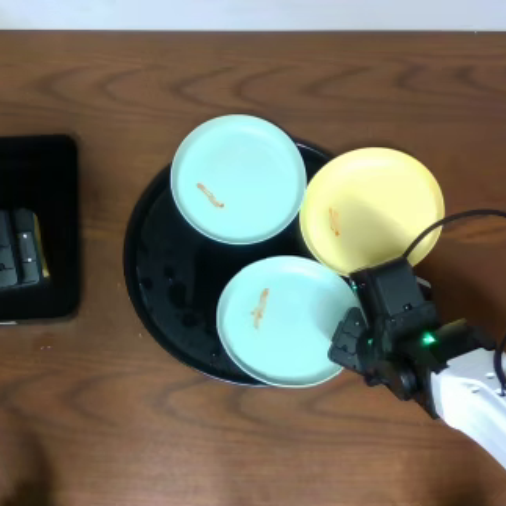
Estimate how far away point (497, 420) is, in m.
0.532
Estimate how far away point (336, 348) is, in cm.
79.6
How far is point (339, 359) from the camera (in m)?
0.796
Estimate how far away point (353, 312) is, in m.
0.799
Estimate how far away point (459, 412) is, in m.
0.581
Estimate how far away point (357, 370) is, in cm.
79.7
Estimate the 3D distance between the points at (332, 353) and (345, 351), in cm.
1.4
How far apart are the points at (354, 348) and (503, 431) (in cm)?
27.8
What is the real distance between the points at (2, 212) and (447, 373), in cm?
38.8
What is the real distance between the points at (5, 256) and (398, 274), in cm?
36.1
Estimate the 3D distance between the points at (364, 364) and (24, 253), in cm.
38.5
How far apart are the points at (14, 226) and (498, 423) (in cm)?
41.2
